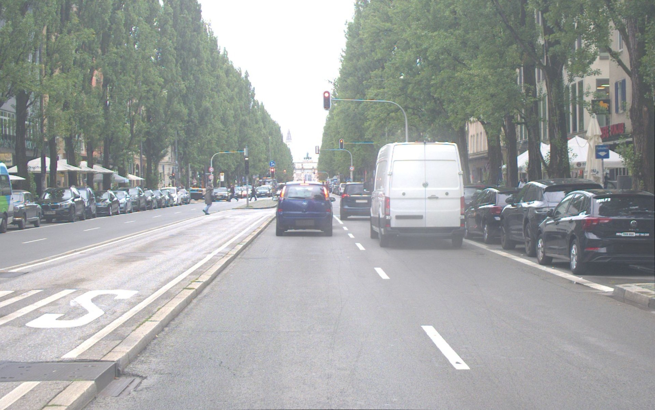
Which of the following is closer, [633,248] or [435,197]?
[633,248]

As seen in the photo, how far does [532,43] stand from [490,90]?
5.77m

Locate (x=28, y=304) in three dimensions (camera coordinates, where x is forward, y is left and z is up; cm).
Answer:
(1382, 352, -122)

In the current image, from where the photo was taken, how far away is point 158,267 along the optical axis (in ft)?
64.9

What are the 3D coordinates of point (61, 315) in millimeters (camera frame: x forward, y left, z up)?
(12524, 2824, -1222)

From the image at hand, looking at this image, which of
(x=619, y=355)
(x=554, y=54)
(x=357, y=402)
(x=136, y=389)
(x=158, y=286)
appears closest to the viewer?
(x=357, y=402)

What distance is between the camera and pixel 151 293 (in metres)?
15.1

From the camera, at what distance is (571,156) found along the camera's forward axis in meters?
45.3

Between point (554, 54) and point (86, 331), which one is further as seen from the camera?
point (554, 54)

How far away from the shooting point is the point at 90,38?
7114 centimetres

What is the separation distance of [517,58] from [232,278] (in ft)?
108

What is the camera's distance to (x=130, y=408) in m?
8.02

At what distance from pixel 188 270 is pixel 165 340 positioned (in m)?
7.86

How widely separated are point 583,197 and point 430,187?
7.17 meters

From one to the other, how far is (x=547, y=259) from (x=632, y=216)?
3.36m

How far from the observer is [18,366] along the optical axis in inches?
365

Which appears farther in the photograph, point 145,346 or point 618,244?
point 618,244

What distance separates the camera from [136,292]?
1513 cm

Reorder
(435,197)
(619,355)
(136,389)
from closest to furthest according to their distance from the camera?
(136,389) < (619,355) < (435,197)

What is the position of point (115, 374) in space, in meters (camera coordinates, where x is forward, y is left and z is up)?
(8.95, 1.61, -1.32)

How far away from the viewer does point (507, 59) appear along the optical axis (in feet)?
152

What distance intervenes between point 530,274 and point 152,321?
9221mm

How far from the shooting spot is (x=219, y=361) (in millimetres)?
10051
